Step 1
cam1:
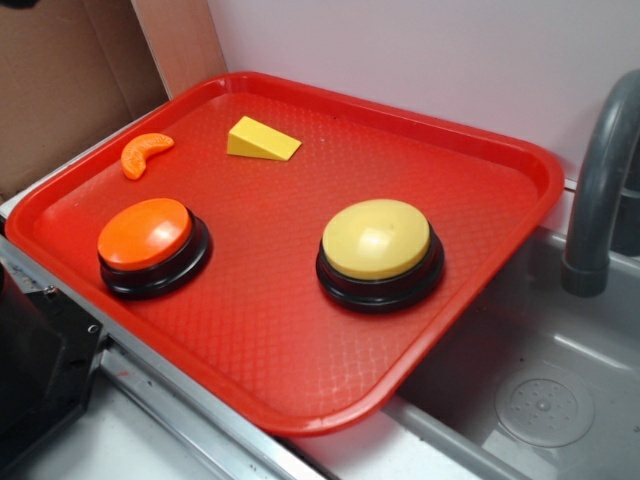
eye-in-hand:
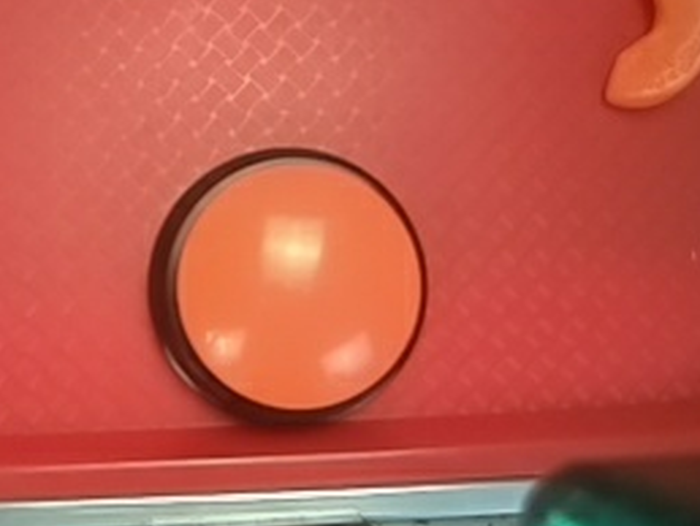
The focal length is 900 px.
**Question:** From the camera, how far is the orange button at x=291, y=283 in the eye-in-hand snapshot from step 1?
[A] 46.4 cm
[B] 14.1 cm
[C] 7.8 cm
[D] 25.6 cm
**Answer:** D

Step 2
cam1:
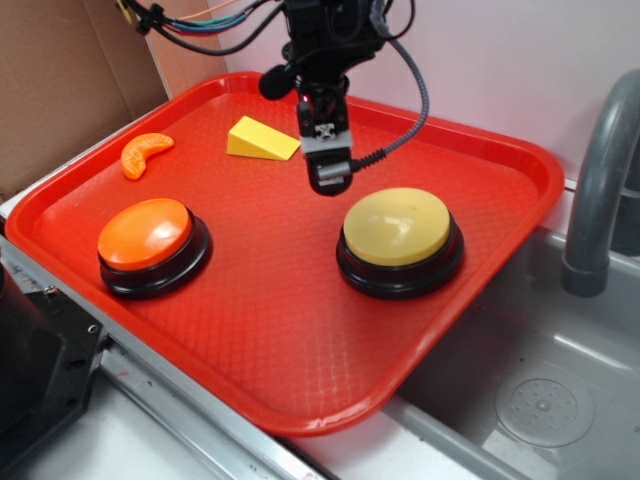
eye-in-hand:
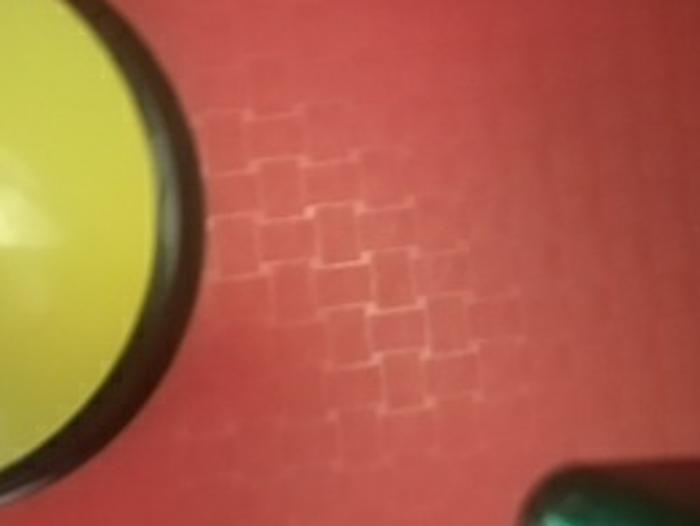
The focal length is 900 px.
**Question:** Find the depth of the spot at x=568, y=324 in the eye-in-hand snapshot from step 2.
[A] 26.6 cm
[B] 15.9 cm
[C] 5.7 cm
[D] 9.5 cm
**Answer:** B

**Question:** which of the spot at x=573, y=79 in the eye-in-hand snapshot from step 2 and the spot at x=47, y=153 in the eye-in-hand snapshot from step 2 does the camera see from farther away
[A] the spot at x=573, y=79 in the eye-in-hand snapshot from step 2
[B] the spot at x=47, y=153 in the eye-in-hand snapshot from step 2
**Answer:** A

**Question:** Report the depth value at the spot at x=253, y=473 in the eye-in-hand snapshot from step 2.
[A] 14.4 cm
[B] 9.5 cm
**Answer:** A

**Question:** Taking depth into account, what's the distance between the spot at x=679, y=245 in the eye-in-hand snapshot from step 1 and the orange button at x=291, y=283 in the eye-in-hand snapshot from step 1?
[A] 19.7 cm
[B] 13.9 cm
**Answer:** B

